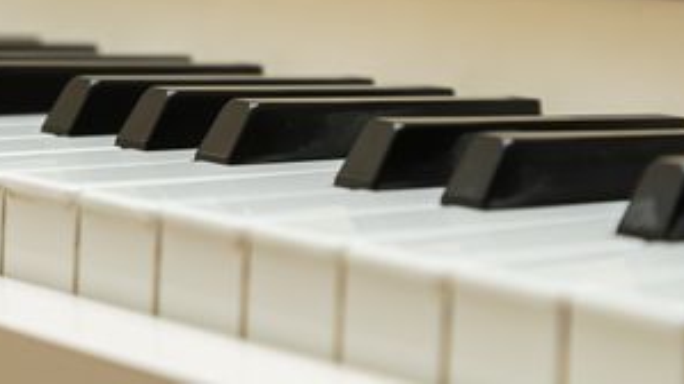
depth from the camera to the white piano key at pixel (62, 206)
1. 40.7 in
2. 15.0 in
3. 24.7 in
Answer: 3
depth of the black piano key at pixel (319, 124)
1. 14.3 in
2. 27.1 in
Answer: 2
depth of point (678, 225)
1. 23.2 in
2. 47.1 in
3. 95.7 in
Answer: 1
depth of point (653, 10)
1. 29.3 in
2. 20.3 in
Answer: 1
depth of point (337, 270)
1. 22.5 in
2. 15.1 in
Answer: 1
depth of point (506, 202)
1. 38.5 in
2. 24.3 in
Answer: 2
